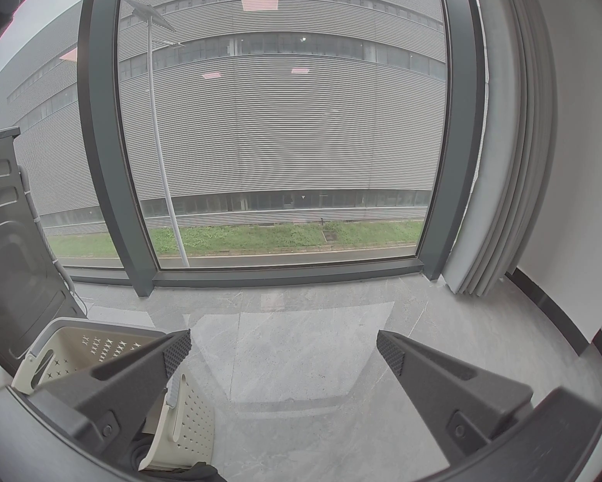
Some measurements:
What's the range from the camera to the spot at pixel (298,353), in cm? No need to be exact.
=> 64 cm
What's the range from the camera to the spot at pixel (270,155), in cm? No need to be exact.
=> 72 cm
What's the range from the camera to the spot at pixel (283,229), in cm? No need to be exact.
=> 89 cm
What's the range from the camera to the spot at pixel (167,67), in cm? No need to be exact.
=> 48 cm
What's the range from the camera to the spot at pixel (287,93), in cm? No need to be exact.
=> 62 cm
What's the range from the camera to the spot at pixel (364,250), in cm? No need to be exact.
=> 102 cm
